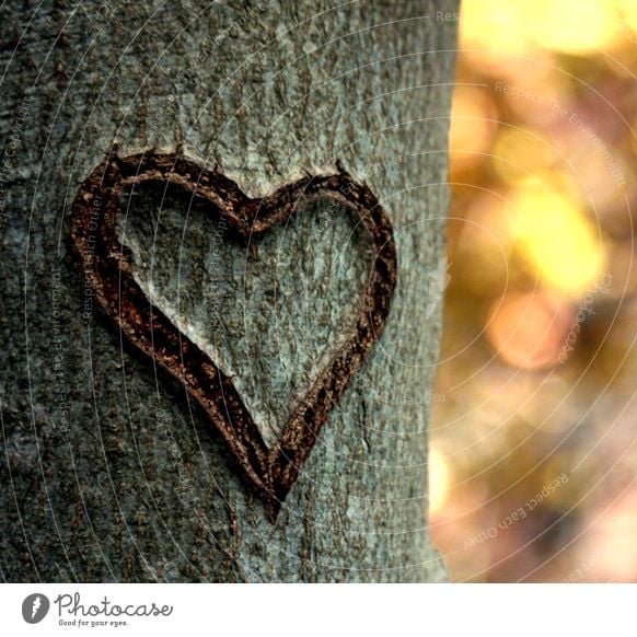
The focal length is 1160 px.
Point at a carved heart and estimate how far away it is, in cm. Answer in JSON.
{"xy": [180, 346], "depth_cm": 43.2}
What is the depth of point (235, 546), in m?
0.442
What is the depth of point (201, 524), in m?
0.436
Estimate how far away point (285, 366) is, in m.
0.449
